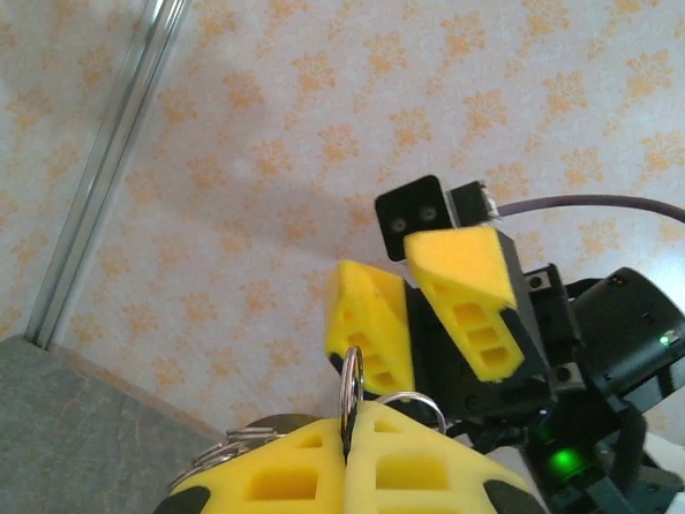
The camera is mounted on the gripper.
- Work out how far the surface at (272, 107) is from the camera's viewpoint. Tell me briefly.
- Roughly 60.0 centimetres.
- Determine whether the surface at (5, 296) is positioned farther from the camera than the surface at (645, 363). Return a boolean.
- true
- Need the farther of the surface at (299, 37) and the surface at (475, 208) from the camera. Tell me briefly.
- Probably the surface at (299, 37).
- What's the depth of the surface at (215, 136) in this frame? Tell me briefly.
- Maybe 61.7 centimetres.
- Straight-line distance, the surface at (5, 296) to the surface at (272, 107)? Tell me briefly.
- The distance is about 43.5 centimetres.
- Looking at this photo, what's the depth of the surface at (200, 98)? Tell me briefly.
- Roughly 60.7 centimetres.
